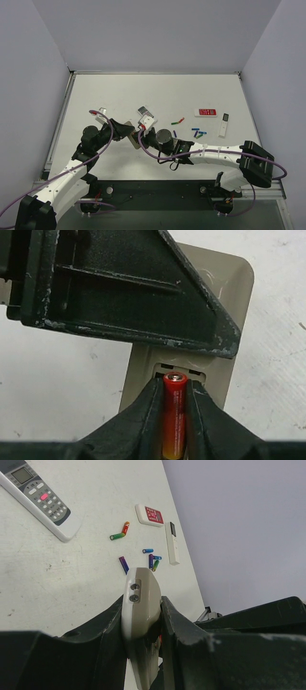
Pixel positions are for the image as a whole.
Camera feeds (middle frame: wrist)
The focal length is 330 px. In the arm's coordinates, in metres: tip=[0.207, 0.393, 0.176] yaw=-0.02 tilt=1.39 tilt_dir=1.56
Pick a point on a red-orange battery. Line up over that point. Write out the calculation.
Red-orange battery: at (174, 424)
Where the gripper would land: (174, 388)
Error right in the image: about -0.001 m
Error up in the image: about -0.016 m
Image right, in the arm's axes = (cos(yaw), sin(yaw)) = (cos(-0.02), sin(-0.02)) = (1.000, -0.020)
Image up, in the arm's axes = (-sin(yaw), cos(yaw)) = (0.020, 1.000)
Move = error right * image right + error up * image up = -0.001 * (1.000, -0.020) + (-0.016) * (0.020, 1.000) = (-0.001, -0.016) m
New position = tip + move = (0.207, 0.393) + (-0.001, -0.016) = (0.206, 0.377) m
Length of the move = sqrt((-0.001)^2 + (-0.016)^2) = 0.016 m
Lined up already (within 0.02 m)? 0.016 < 0.02, so yes
